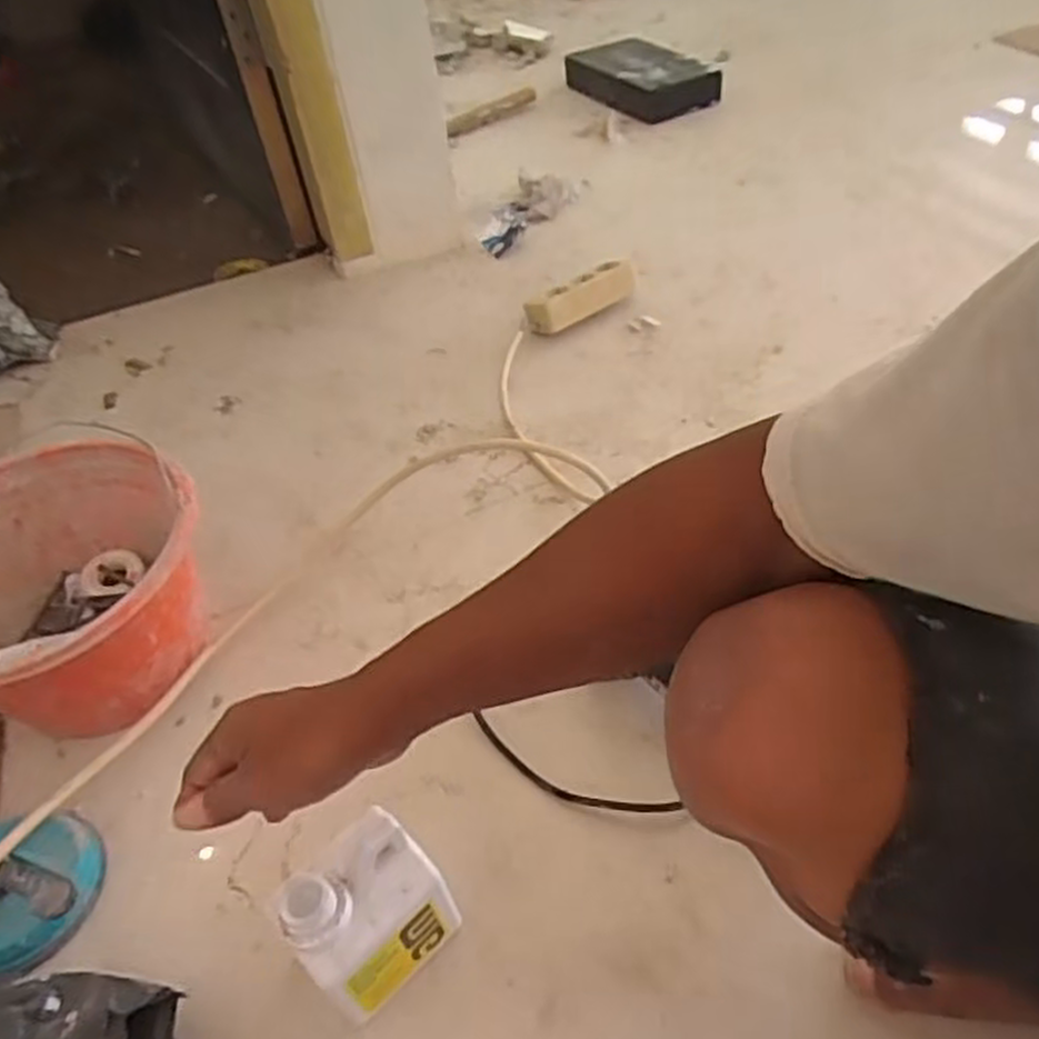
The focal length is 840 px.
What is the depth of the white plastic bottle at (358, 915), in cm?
54.8
